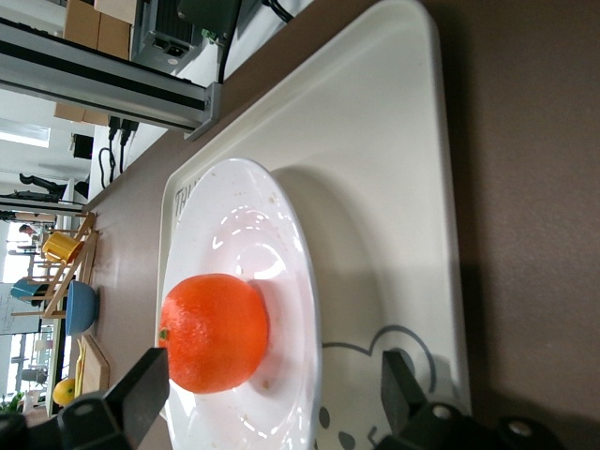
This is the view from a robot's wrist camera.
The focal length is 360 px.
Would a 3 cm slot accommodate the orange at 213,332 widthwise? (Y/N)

N

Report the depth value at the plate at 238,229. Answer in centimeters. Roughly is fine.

Depth: 26 cm.

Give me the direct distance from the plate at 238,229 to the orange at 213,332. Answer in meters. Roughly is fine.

I'd say 0.08 m.

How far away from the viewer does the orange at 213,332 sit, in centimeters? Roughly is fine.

That's 20 cm.

